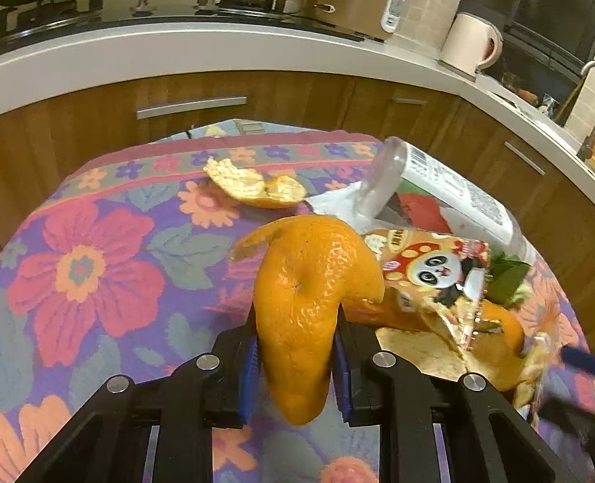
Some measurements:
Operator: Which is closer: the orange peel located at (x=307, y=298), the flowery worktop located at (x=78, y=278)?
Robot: The orange peel
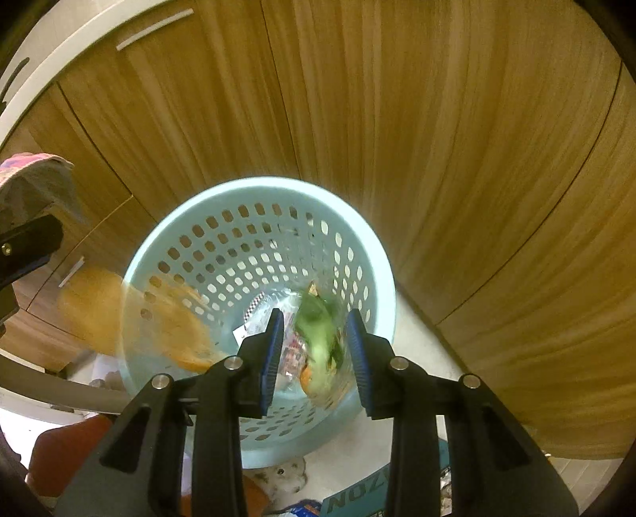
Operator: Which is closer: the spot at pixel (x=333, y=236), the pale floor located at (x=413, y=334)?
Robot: The spot at pixel (x=333, y=236)
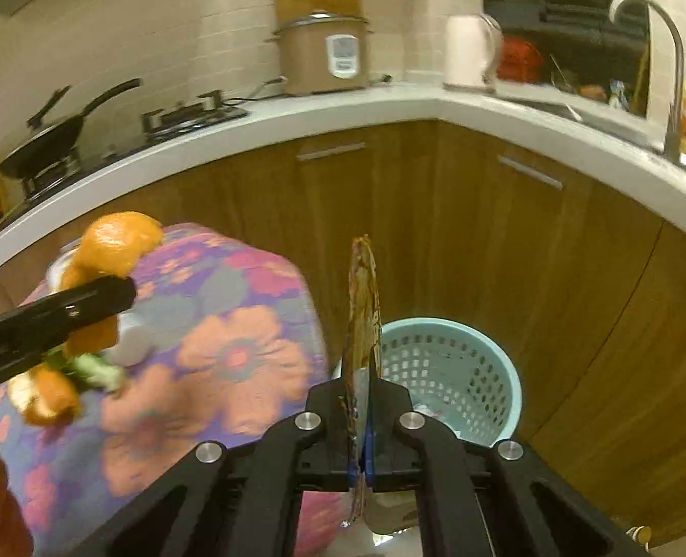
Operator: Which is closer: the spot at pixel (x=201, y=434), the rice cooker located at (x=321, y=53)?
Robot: The spot at pixel (x=201, y=434)
